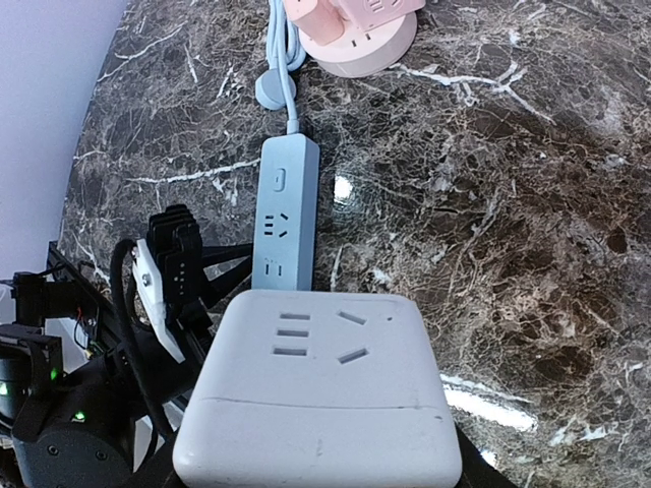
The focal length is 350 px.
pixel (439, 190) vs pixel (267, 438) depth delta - 0.179 metres.
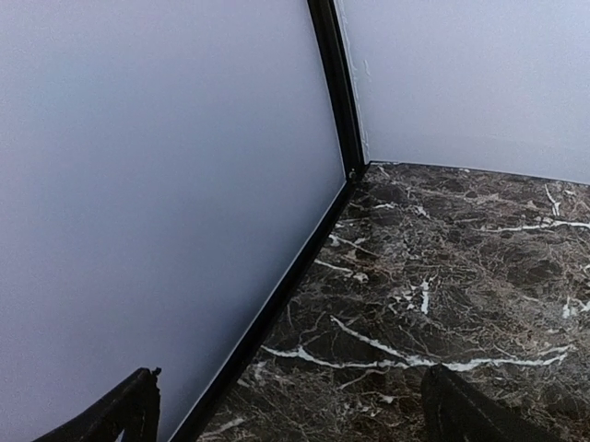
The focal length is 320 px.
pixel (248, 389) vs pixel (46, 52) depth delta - 0.117 metres.
